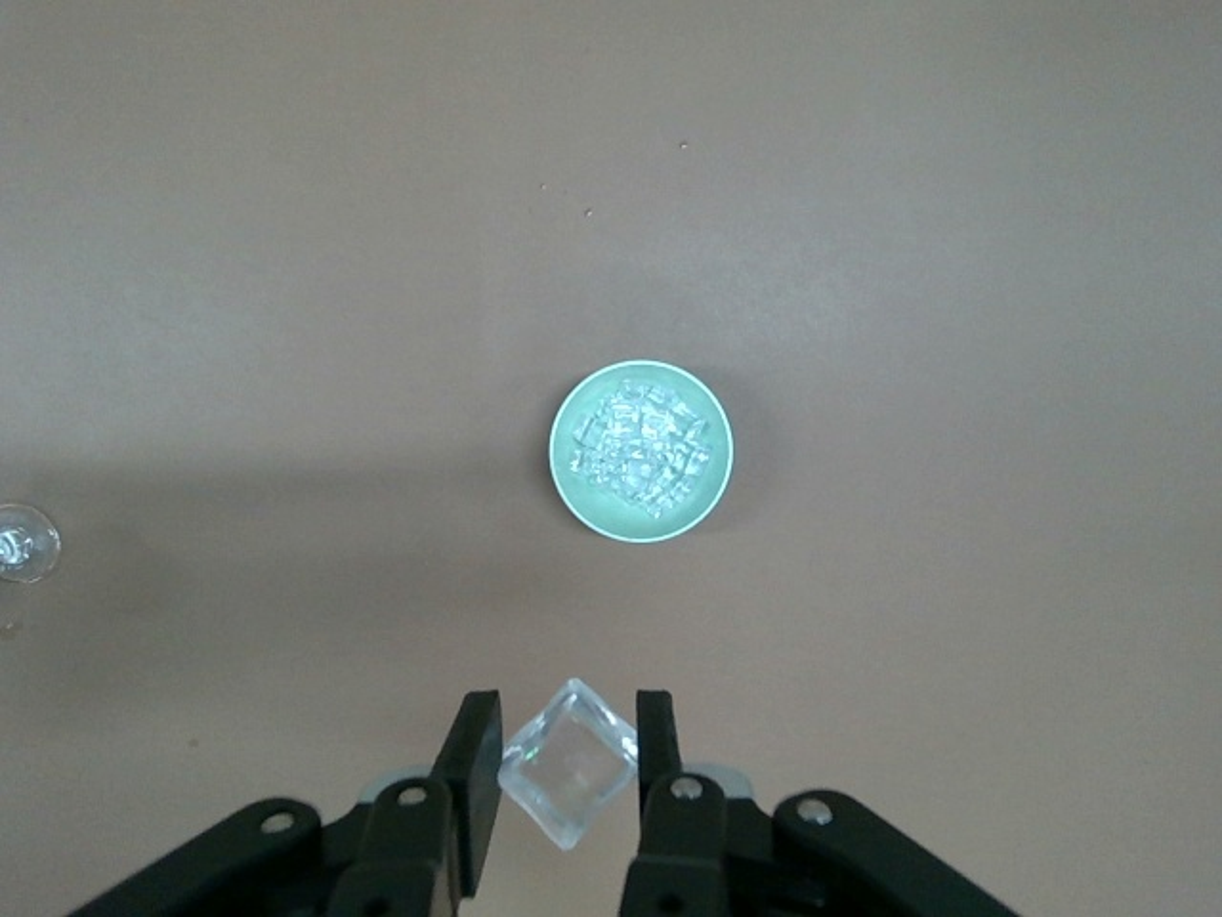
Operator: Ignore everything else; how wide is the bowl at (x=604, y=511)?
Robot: 13.5 centimeters.
